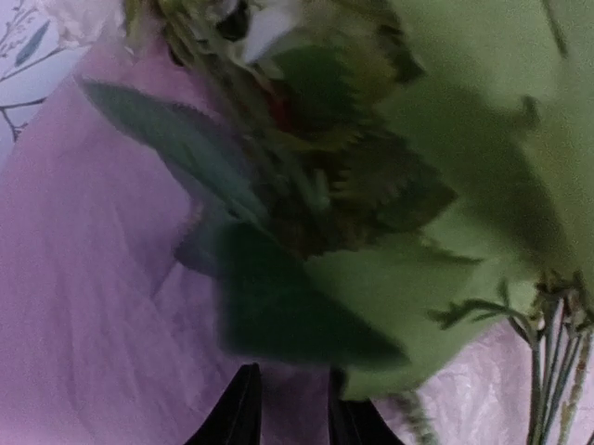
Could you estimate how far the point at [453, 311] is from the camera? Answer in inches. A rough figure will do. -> 3 in
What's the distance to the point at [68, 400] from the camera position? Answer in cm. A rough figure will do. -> 9 cm
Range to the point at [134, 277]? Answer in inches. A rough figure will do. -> 4 in
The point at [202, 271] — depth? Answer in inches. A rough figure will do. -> 4 in
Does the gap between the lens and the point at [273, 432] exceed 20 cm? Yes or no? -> no
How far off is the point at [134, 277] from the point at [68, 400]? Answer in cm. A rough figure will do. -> 6 cm
